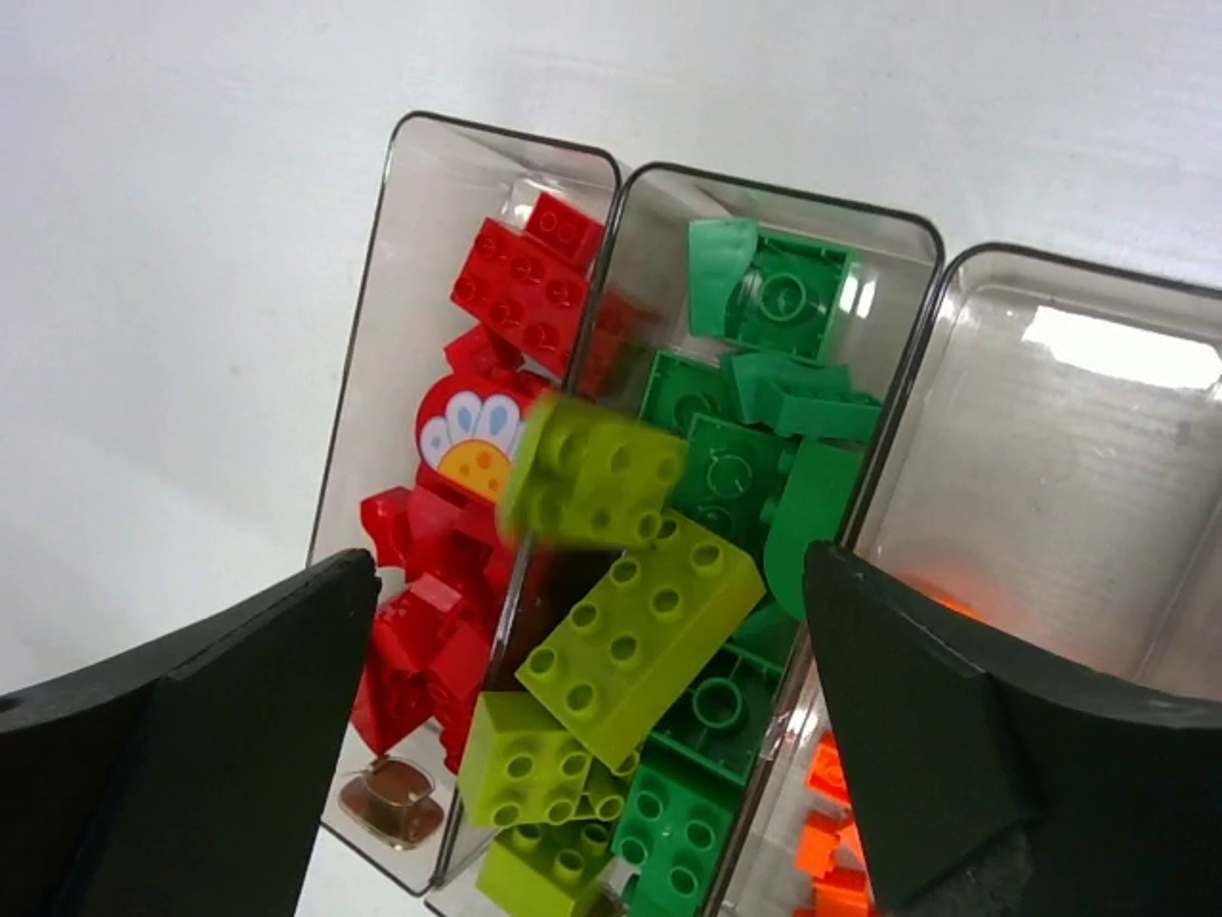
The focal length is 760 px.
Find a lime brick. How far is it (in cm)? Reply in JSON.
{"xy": [669, 602], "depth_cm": 19.5}
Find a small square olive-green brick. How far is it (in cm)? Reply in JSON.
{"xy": [524, 772], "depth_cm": 20.5}
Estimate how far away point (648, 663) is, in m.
0.19
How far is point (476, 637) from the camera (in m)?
0.23
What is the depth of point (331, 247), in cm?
30.9
